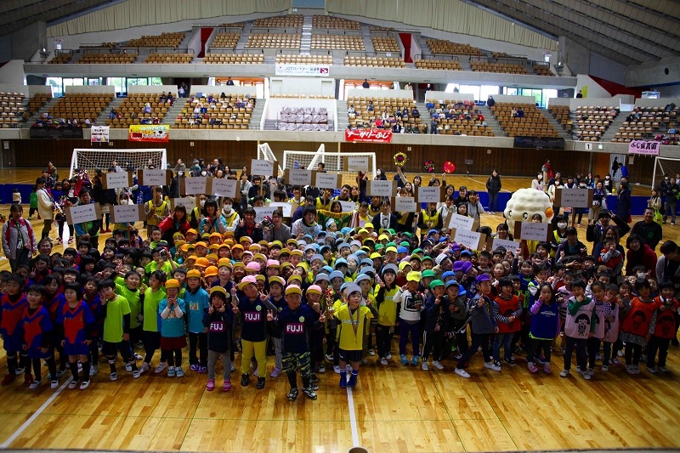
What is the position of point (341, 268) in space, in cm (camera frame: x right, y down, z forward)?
(2, 59, 814)

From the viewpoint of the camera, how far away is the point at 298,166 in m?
17.7

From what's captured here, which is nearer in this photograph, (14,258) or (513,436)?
(513,436)

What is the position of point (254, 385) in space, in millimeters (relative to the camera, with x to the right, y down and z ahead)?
(-1093, 2035, 7328)

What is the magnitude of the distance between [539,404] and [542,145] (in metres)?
26.5

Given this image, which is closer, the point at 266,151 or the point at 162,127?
the point at 266,151

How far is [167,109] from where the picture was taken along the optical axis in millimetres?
32719

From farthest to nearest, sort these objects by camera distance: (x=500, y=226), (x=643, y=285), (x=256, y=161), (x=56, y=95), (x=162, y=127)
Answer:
1. (x=56, y=95)
2. (x=162, y=127)
3. (x=256, y=161)
4. (x=500, y=226)
5. (x=643, y=285)

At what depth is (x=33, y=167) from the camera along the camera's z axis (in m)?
31.7

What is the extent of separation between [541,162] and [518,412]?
1095 inches

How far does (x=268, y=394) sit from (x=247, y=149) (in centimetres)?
2599

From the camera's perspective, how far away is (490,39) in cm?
4278

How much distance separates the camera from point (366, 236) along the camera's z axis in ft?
32.5

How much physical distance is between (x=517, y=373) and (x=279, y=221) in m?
4.78

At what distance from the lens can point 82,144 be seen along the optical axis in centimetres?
3175

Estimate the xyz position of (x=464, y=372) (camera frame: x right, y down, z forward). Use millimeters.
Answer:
(1687, 1981, 7758)

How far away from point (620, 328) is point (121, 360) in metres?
6.92

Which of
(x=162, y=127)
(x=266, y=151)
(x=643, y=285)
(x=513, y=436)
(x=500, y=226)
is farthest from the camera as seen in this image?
(x=162, y=127)

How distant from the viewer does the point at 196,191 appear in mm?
11516

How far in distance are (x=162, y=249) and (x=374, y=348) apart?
11.2ft

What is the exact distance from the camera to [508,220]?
11.7 metres

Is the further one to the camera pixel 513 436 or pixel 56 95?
pixel 56 95

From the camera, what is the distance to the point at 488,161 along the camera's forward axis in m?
32.5
